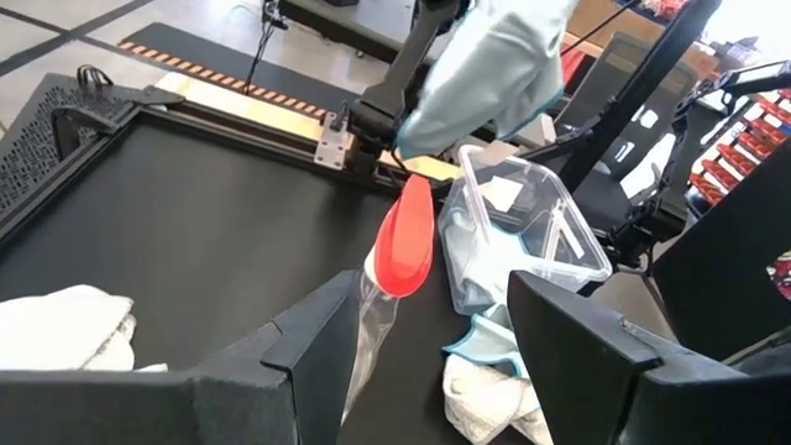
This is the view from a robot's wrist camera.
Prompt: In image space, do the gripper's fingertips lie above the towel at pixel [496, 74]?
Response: No.

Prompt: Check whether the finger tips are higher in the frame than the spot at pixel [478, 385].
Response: Yes.

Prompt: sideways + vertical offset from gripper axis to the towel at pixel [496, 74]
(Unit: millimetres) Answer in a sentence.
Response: The sideways and vertical offset from the gripper's axis to the towel at pixel [496, 74] is 84 millimetres right and 62 millimetres up.

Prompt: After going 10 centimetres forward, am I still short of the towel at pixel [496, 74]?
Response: yes

